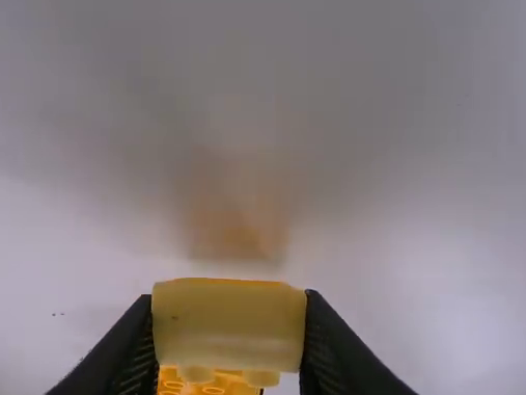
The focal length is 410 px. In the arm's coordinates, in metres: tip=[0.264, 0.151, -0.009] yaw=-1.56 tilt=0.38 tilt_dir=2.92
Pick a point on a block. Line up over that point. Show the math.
Block: at (229, 328)
Where the gripper would land: (228, 315)
Error right in the picture ≈ 0.001 m
Error up in the picture ≈ 0.012 m (as if seen from straight overhead; perspective puts the point's pixel below the landing spot)
Picture right, in the arm's axes = (cos(yaw), sin(yaw)) = (cos(-1.56), sin(-1.56)) = (0.011, -1.000)
Picture up, in the arm's axes = (-sin(yaw), cos(yaw)) = (1.000, 0.011)
Move = error right · picture right + error up · picture up = 0.001 · (0.011, -1.000) + 0.012 · (1.000, 0.011) = (0.012, -0.001) m
Target = tip + move = (0.264, 0.151) + (0.012, -0.001) = (0.276, 0.150) m
Length of the move = √(0.012² + (-0.001)²) = 0.012 m
Lined up before the move (within 0.02 m)? 0.012 < 0.02, so yes
